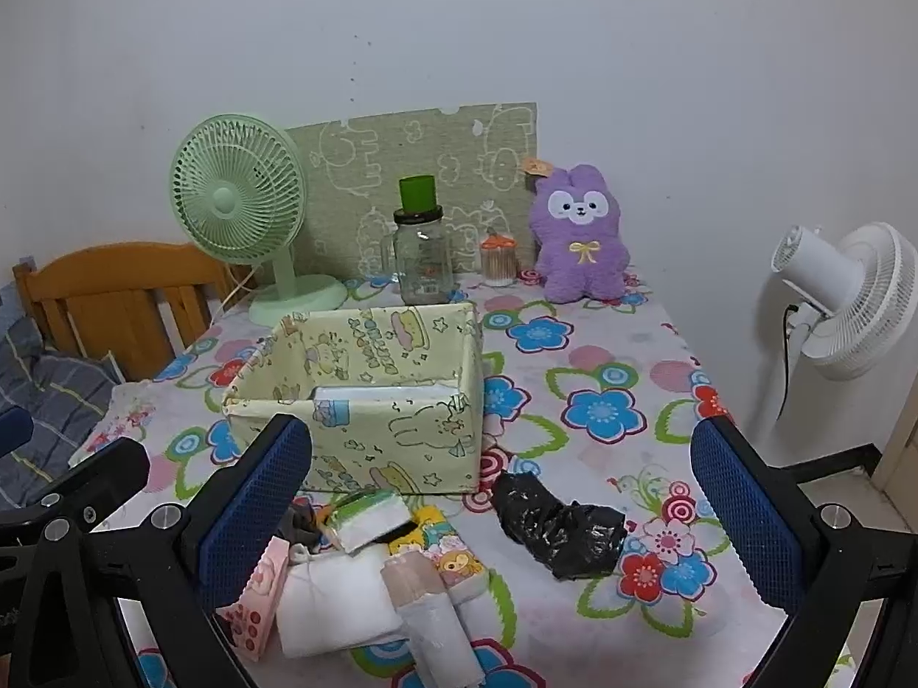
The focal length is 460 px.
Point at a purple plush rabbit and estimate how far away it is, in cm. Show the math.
Pixel: (572, 214)
Edge pixels: (538, 239), (618, 229)
Size in pixels = sqrt((618 - 538)^2 + (239 - 229)^2) = 81 px
Physical size ≈ 12.2 cm
Depth = focal length * physical size / size in pixels = 460 * 12.2 / 81 = 69.3 cm
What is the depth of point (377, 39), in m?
0.647
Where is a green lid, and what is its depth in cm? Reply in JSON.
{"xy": [416, 190], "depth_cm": 61.4}
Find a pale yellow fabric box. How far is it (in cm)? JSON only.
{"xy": [416, 447], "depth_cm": 30.6}
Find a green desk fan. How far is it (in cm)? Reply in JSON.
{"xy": [237, 174], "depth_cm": 50.1}
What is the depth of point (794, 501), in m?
0.067
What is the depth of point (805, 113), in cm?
67.3
